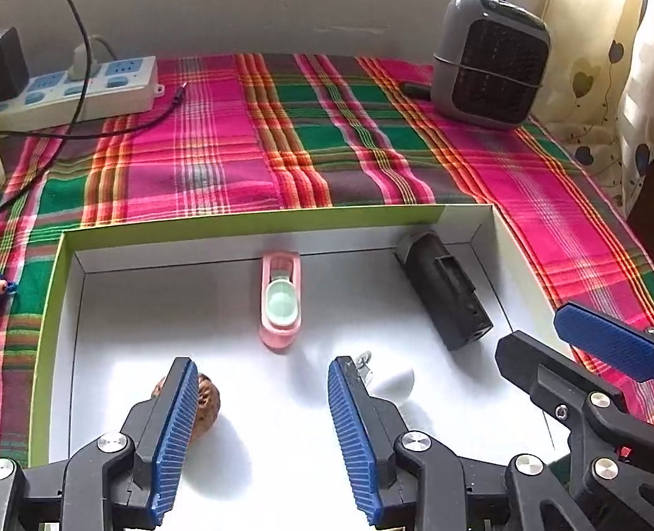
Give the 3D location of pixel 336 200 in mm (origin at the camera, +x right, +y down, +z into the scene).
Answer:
(7, -42, 248)

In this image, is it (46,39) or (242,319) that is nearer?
(242,319)

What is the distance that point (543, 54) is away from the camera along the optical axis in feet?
0.96

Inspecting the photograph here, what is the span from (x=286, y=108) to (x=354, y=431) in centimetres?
29.6

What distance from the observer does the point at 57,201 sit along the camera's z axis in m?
0.21

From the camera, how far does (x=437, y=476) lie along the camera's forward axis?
0.226 feet

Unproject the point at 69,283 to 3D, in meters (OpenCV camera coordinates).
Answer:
(-0.123, 0.009, 0.157)

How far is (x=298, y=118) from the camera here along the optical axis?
1.023 feet

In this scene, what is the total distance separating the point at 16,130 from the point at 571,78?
30.19 inches

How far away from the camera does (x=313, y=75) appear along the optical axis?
373mm

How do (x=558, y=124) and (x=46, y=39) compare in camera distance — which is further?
(x=558, y=124)

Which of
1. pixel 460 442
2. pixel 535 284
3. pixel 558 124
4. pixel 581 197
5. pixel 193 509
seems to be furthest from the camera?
pixel 558 124

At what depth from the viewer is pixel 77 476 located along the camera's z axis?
0.186 ft

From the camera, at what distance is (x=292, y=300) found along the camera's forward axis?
171mm

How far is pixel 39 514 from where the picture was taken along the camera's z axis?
5.2cm

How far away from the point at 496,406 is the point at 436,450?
12.5 cm

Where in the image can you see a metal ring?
(363,360)

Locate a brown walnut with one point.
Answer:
(207, 399)

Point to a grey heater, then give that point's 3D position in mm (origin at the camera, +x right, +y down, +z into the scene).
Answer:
(489, 58), at (159, -188, 302)

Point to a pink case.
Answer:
(281,298)

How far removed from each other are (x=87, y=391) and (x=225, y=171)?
16.4 centimetres
